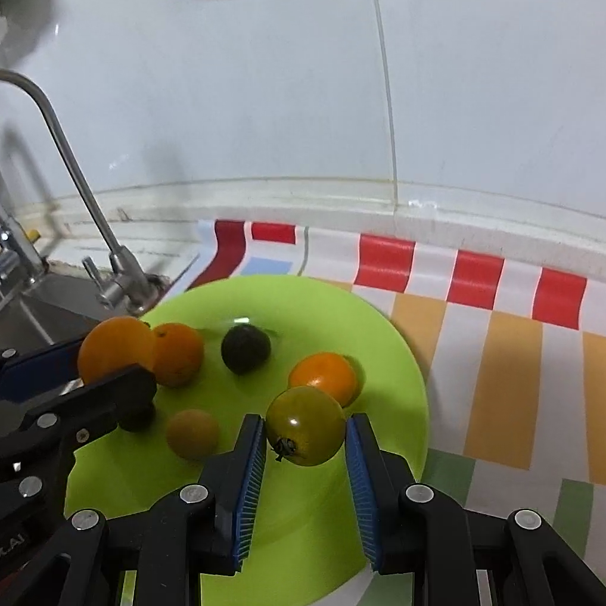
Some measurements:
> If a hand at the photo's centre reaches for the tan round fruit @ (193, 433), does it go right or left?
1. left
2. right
1. left
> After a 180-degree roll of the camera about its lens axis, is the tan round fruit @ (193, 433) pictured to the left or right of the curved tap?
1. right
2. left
2. left
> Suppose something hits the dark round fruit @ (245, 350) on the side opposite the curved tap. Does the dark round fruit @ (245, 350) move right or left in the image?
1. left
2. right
1. left
